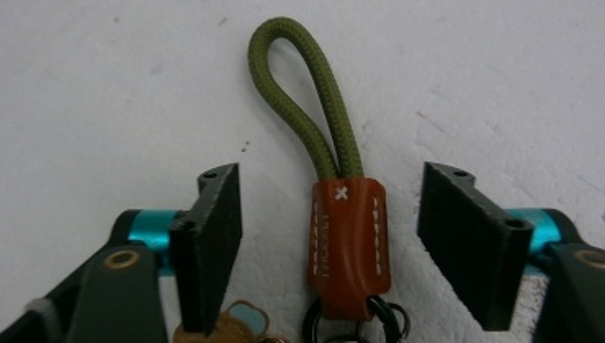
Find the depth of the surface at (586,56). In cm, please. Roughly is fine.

It's about 13 cm away.

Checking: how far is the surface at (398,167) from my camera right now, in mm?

Roughly 120 mm.

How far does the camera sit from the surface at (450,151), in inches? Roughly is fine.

The depth is 5 in.

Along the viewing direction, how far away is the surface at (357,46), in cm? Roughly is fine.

Roughly 14 cm from the viewpoint.

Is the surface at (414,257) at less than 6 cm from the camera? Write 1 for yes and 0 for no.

0

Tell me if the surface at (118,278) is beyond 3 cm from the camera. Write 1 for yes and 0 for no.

1

